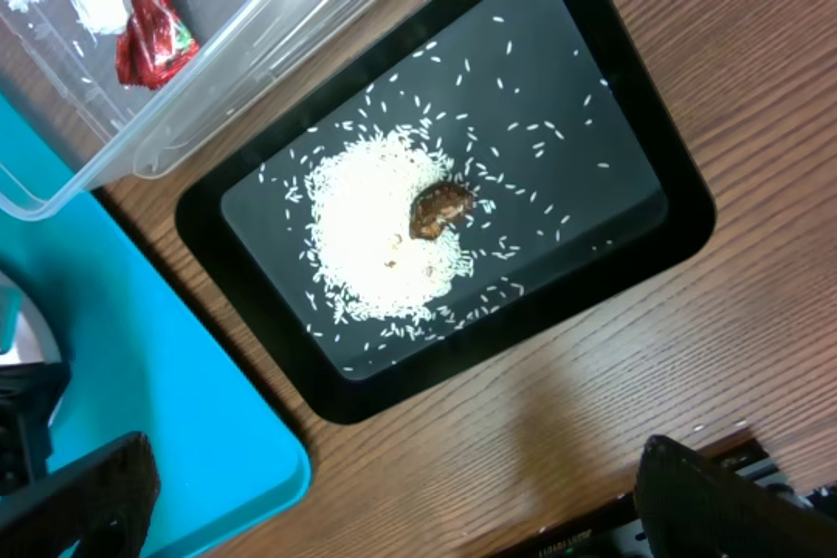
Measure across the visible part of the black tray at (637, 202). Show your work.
Physical size ≈ 28.1 cm
Edge pixels: (230, 298), (650, 83)
Apparent size = √((650 − 230)² + (298 − 83)²) = 472 px
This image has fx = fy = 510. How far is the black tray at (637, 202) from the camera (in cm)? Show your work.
Depth = focal length × physical size / apparent size = 510 × 28.1 / 472 = 30.4 cm
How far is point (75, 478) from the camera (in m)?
0.073
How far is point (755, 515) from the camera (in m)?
0.065
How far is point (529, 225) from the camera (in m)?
0.315
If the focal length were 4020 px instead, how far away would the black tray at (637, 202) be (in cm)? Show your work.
Depth = focal length × physical size / apparent size = 4020 × 28.1 / 472 = 239.3 cm
